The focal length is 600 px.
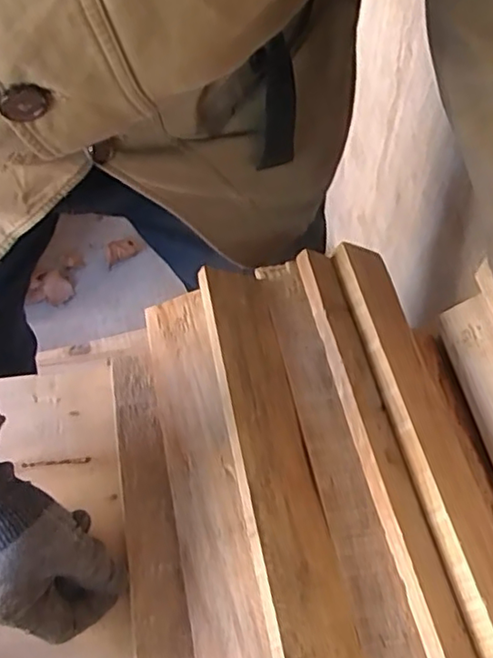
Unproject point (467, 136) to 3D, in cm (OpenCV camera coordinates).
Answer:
(12.9, -11.2, 38.7)

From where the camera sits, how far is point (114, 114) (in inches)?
11.46

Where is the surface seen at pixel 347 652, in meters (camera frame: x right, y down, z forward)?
(0.064, 0.204, 0.369)

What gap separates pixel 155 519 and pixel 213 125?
0.999 ft

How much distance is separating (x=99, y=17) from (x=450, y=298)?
717mm

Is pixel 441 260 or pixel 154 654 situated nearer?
pixel 154 654

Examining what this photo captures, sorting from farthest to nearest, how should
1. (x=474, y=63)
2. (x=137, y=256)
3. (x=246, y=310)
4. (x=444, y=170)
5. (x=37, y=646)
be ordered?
(x=137, y=256) → (x=444, y=170) → (x=246, y=310) → (x=37, y=646) → (x=474, y=63)

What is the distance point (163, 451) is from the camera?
478 mm

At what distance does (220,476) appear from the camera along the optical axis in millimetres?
446

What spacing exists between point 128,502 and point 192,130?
287 millimetres

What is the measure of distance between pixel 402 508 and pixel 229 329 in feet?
0.636

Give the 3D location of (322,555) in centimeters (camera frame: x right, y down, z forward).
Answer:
(5.2, 15.7, 40.9)

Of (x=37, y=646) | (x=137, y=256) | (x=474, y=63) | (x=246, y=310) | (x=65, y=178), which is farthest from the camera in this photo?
(x=137, y=256)

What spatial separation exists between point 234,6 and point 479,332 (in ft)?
1.195

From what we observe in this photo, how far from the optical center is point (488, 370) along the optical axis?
0.504 m

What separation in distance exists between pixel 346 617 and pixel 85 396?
0.288 metres

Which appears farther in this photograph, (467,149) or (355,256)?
(355,256)

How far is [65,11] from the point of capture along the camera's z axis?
0.219m

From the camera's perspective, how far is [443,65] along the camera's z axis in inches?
14.96

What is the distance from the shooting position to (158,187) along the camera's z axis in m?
0.485

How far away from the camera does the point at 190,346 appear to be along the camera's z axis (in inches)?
20.40

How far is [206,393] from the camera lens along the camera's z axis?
0.486 metres

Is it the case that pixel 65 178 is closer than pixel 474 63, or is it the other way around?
pixel 474 63
